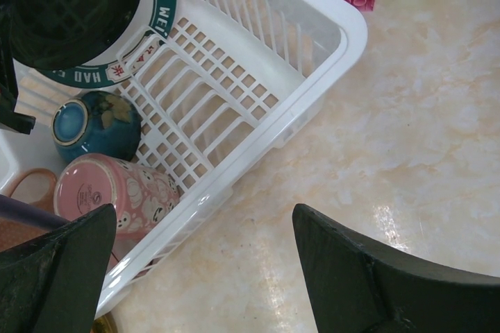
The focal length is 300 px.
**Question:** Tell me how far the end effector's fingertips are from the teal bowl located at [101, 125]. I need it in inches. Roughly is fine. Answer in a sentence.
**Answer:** That's about 11 inches.

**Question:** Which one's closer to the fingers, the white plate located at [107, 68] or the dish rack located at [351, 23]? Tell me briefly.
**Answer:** Should be the dish rack.

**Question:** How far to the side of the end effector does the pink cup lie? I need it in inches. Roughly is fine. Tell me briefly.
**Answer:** Something like 3 inches left.

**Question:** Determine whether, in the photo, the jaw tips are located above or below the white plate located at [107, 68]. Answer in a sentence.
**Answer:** The jaw tips appear below the white plate located at [107, 68] in the photo.

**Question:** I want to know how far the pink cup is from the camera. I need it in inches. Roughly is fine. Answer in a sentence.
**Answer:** I'd estimate 11 inches.

